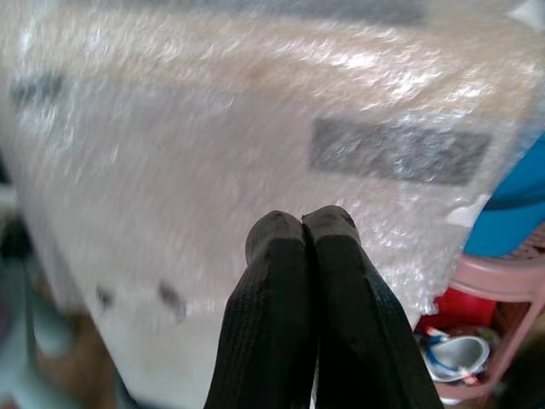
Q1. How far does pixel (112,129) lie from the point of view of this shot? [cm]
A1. It's 31.6 centimeters away.

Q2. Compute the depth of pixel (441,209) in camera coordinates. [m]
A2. The depth is 0.302 meters.

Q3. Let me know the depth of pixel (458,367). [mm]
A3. I'd estimate 755 millimeters.

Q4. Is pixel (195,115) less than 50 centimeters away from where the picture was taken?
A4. yep

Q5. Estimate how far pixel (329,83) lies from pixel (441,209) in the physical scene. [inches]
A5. Straight line: 5.8 inches.

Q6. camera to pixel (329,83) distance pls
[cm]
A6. Estimated at 26.5 centimeters.

